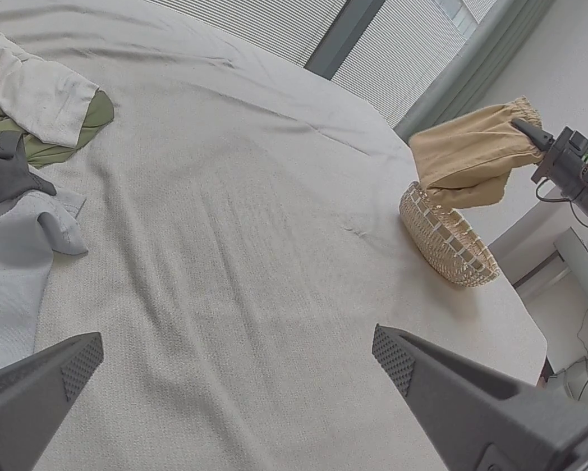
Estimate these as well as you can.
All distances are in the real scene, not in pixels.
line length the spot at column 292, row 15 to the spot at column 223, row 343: 141.8 centimetres
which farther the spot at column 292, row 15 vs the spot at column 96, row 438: The spot at column 292, row 15
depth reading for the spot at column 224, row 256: 30.3 centimetres
